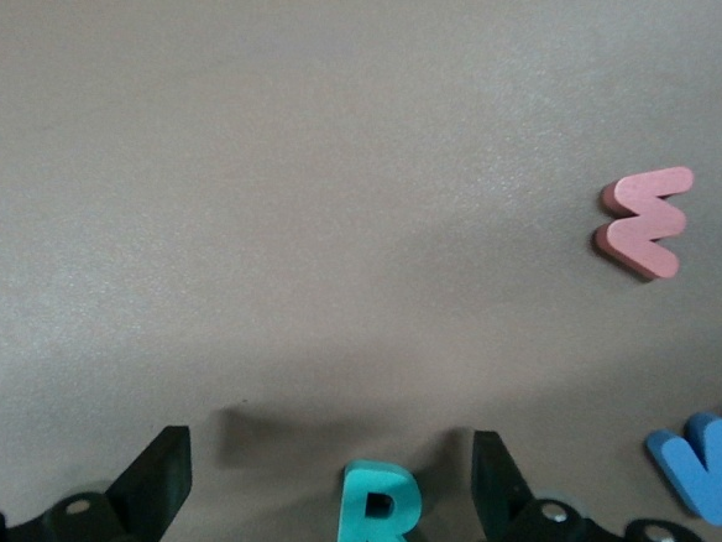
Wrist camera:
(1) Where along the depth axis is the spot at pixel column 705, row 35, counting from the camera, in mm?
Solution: That's 160 millimeters.
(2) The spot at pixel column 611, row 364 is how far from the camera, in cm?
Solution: That's 15.8 centimeters.
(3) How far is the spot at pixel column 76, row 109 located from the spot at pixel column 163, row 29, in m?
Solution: Looks like 0.040 meters.
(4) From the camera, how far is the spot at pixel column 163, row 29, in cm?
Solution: It's roughly 16.0 centimeters from the lens.
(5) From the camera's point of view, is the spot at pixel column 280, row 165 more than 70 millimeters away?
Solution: Yes.
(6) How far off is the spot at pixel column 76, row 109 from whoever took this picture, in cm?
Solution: The camera is 16.0 centimeters from the spot at pixel column 76, row 109.
